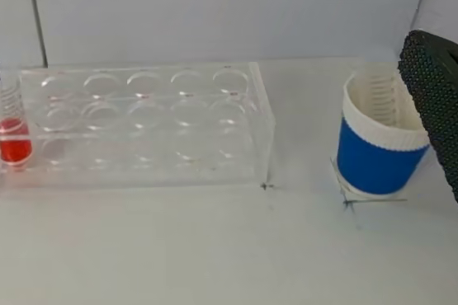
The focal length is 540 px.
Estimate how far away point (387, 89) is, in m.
0.42
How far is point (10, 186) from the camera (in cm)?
45.9
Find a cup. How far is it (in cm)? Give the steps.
Pixel: (382, 143)
Edge pixels: (378, 197), (391, 64)
Size in the image = sqrt((391 - 378)**2 + (197 - 64)**2) = 134 px
Real size ~ 10.8 cm
Distance = focal length * real size / size in the image = 540 * 10.8 / 134 = 43.5 cm
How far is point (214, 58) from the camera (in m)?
0.60
